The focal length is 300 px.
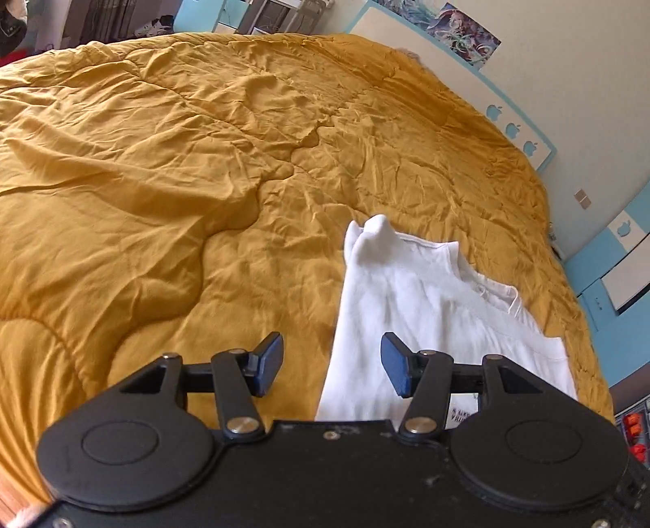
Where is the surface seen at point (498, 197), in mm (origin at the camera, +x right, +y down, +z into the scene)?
(686, -283, 1127)

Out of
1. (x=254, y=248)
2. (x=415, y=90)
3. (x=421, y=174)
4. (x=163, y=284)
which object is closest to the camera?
(x=163, y=284)

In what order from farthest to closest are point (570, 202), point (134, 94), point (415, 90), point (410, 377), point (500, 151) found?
point (570, 202), point (500, 151), point (415, 90), point (134, 94), point (410, 377)

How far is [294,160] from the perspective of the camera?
0.398 m

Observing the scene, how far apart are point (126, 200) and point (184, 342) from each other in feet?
0.383

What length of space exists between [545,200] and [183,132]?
6.139ft

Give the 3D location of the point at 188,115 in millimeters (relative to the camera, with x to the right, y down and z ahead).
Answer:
(-185, -188, 318)

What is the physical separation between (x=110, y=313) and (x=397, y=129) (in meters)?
0.906

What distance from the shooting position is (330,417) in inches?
6.85

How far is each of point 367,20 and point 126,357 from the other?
2024 millimetres

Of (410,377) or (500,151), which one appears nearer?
(410,377)

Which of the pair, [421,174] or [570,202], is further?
[570,202]

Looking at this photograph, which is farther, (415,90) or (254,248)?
(415,90)

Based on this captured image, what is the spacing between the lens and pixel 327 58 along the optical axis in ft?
3.443

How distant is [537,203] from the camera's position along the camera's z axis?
1408 mm

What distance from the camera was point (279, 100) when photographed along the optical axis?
1.525ft

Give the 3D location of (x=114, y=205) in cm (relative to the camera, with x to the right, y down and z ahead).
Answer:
(-15.7, -4.3, 17.3)

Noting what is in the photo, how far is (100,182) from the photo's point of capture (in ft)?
0.556

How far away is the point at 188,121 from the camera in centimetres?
30.6

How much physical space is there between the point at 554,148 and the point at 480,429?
2.230 metres

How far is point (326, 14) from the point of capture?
1453 millimetres

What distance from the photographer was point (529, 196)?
1.397 metres

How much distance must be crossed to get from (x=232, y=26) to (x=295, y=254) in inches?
69.77
